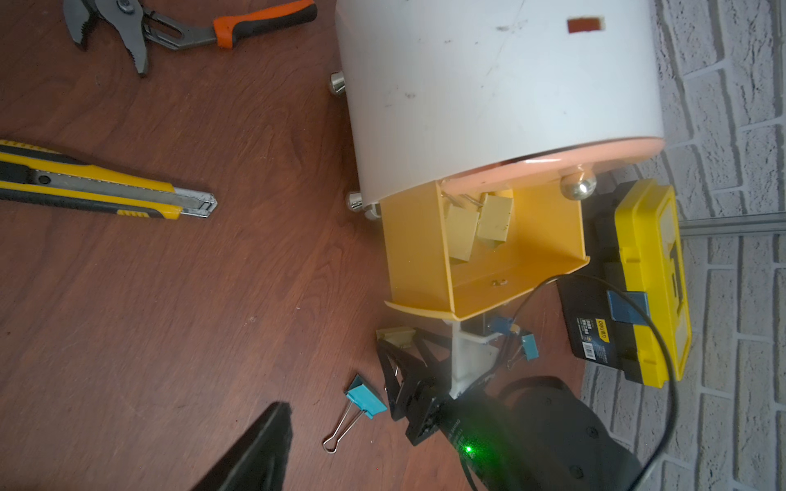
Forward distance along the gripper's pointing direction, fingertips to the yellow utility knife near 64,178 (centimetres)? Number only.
13.0

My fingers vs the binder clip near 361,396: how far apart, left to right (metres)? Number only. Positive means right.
-0.031

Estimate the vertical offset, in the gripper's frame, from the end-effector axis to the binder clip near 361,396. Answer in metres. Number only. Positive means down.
0.204

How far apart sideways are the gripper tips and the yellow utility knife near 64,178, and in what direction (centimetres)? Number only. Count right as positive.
-22.5

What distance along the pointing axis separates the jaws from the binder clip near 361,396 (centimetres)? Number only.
15.7

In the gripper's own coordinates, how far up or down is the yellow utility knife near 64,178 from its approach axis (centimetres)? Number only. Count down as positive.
-4.5

